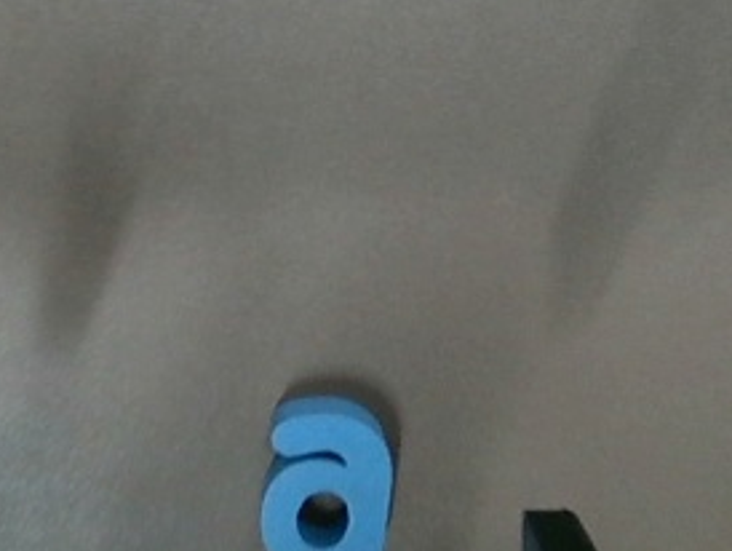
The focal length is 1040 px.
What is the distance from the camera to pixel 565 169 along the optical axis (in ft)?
0.63

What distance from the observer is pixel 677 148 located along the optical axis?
0.19 meters

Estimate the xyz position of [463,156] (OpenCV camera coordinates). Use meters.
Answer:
(0.018, -0.022, 0.189)

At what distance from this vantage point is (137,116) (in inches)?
7.13

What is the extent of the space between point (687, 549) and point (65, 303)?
0.430 feet

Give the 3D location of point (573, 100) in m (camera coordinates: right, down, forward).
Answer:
(0.037, -0.032, 0.188)

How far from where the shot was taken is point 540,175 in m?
0.19

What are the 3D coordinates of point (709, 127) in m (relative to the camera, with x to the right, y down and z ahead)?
(0.063, -0.028, 0.192)

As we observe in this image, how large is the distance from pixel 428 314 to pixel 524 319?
0.72 inches

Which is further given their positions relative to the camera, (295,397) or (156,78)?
(295,397)

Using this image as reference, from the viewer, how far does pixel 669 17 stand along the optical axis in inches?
7.31

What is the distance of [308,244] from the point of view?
19.1 centimetres

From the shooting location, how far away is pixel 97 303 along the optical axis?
0.19m

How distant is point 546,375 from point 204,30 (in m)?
0.09

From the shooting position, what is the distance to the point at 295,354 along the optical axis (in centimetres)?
19.7

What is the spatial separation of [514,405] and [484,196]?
41 mm

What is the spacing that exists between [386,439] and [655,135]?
3.00 inches

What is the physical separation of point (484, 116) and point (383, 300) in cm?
3.9

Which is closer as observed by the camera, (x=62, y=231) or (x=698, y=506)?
(x=62, y=231)

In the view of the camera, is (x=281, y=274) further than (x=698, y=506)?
No

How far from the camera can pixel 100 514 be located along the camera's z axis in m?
0.20
